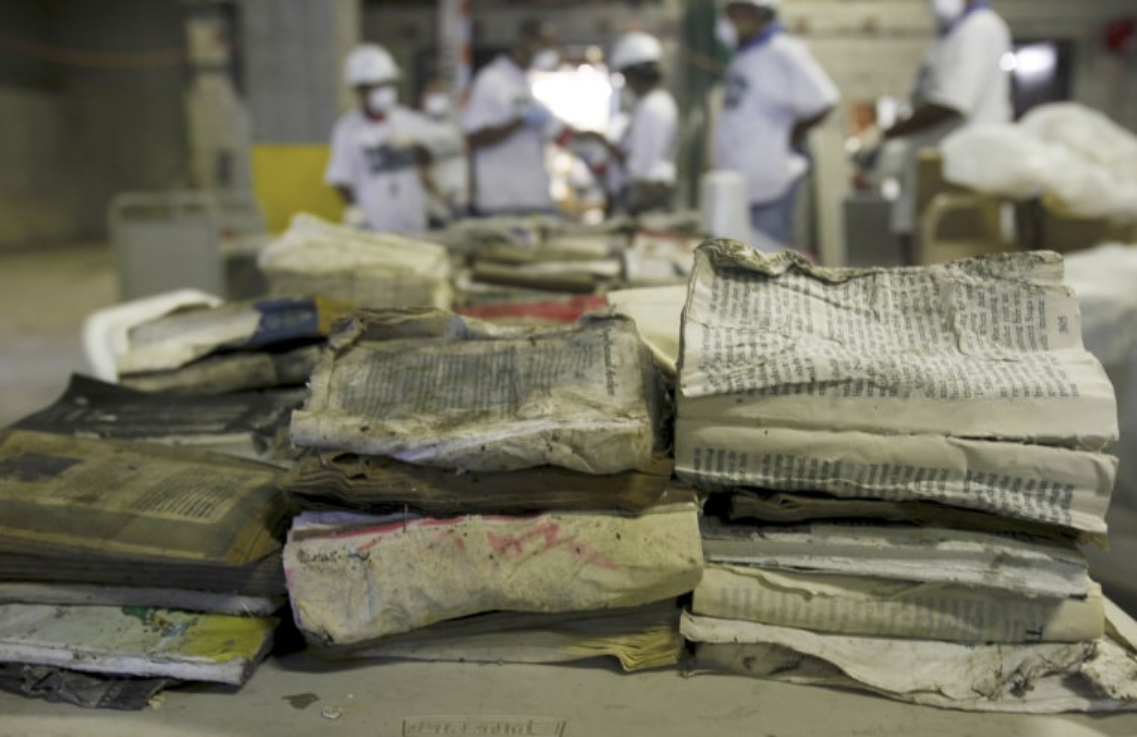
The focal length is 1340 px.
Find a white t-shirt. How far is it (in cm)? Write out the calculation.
Pixel: (961, 91)
Opposite edges: (892, 226), (997, 14)
Apparent size = √((997 - 892)² + (226 - 14)²) = 237 px
Real size ≈ 88.1 cm
Depth = focal length · real size / apparent size = 1340 · 88.1 / 237 = 498.1 cm
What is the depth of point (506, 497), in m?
2.59
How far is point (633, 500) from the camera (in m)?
2.59
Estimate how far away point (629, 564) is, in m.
2.57
